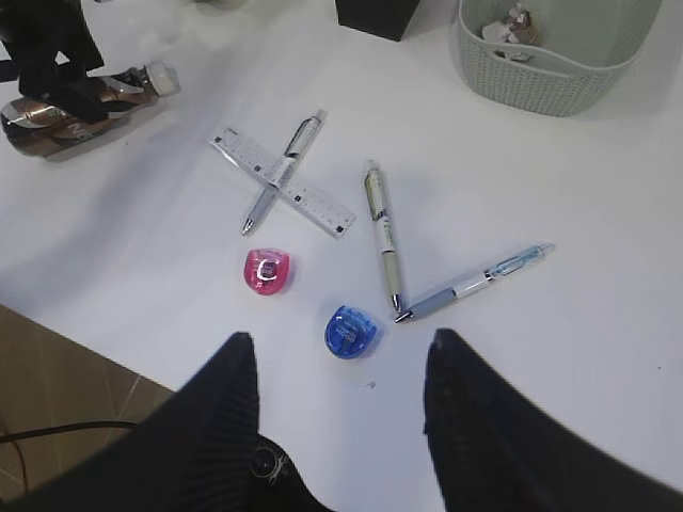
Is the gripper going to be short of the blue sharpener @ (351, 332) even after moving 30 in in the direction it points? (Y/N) N
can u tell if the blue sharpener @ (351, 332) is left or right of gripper Right
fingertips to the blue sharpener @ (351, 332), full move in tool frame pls 0.6 in right / 7.0 in down / 10.2 in forward
